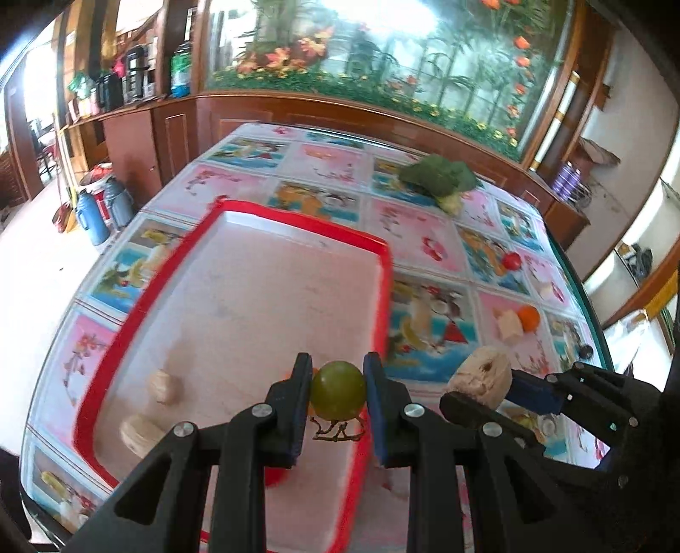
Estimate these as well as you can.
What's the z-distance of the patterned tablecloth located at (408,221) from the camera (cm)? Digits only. 35.7
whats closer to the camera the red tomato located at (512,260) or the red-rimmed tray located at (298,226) red-rimmed tray
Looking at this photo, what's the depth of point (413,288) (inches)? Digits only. 10.9
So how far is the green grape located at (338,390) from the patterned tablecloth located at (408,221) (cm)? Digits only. 31.1
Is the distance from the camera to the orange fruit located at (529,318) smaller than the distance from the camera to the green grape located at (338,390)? Nope
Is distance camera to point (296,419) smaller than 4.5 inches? Yep
